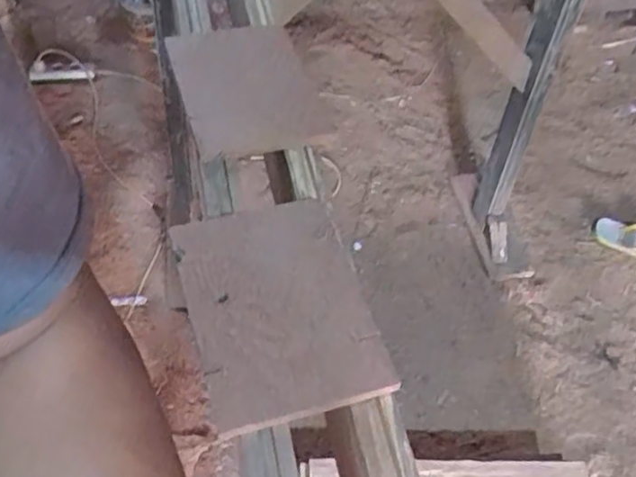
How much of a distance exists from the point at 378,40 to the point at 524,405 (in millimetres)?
1138

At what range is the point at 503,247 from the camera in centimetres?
157.8

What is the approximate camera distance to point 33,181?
0.263 meters

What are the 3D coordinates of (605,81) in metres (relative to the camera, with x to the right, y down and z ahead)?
(0.780, -0.426, 1.840)

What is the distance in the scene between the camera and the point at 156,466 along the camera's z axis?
0.319 meters

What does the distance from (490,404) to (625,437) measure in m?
0.260

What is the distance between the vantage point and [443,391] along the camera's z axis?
4.702 ft

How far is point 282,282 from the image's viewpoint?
0.521 metres

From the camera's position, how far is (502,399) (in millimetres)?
1417

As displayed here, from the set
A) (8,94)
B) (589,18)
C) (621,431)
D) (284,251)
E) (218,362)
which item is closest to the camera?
(8,94)

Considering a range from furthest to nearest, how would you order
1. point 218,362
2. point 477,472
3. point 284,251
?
1. point 477,472
2. point 284,251
3. point 218,362

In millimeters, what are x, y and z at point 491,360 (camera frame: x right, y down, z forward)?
(376, 265, 1460)

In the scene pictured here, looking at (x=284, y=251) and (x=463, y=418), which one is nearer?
(x=284, y=251)

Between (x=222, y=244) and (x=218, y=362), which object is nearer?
(x=218, y=362)

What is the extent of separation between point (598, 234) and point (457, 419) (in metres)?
0.563

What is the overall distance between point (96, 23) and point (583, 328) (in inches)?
65.67

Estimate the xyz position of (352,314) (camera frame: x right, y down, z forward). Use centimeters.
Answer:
(2.6, 5.8, 50.5)

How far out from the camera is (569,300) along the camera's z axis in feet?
5.002

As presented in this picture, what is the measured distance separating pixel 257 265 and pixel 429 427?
98.9 centimetres

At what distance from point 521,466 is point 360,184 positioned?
801mm

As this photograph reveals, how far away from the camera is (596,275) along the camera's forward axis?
1543 mm

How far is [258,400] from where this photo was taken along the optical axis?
45.0cm

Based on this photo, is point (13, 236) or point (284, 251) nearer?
point (13, 236)
